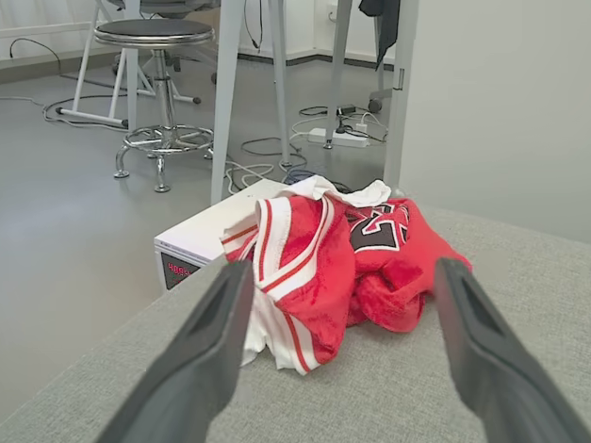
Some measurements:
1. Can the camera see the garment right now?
yes
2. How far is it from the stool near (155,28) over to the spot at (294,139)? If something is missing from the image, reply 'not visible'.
About 73.5 cm, straight-line.
